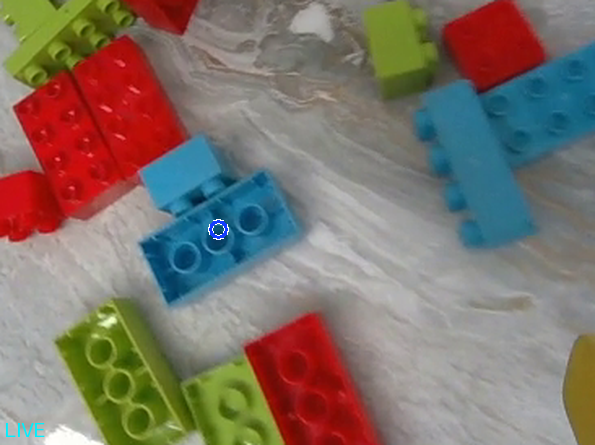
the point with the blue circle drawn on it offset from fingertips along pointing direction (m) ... 0.156
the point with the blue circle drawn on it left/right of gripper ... left
